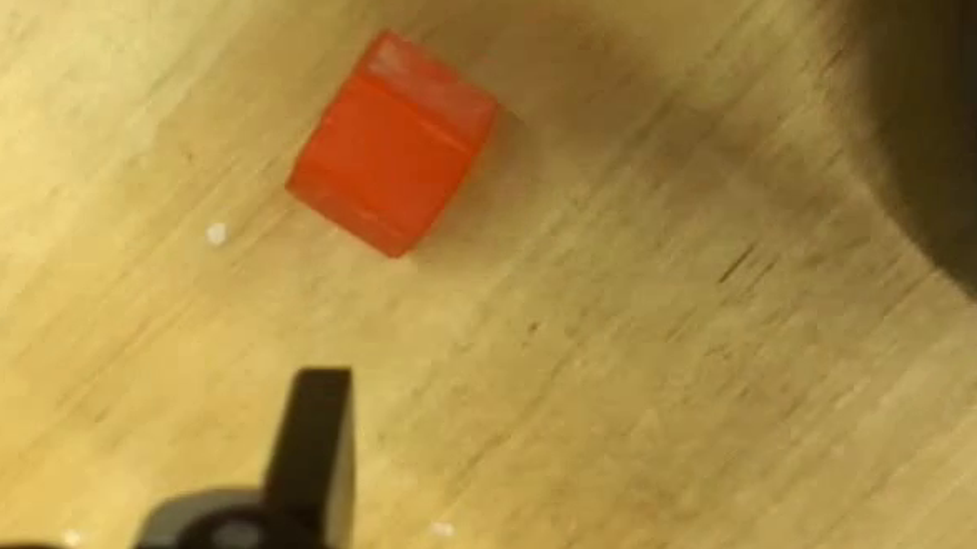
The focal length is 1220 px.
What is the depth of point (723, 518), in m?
0.294
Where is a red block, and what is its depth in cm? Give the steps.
Location: (385, 158)
Endpoints: (341, 225), (446, 67)
Apparent size = sqrt((446 - 341)**2 + (225 - 67)**2) = 190 px
Real size ~ 3.7 cm
Depth = focal length * real size / apparent size = 1220 * 3.7 / 190 = 23.8 cm
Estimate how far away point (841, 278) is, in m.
0.277
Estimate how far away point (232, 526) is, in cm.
11.3
